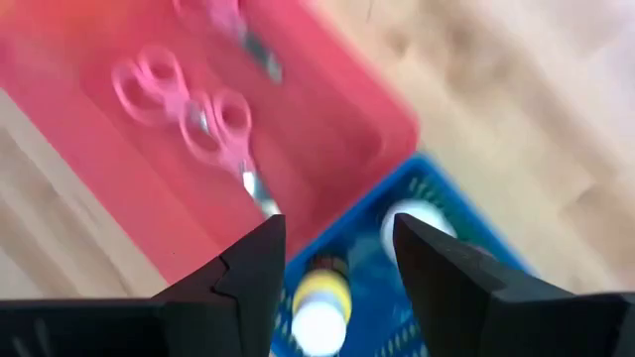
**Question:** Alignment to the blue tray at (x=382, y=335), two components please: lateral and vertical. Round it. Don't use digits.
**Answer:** Right: two inches, then down: six inches.

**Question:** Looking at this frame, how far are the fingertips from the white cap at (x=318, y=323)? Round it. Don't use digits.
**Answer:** Three inches.

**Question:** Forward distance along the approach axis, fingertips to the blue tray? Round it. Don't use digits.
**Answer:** Four inches.

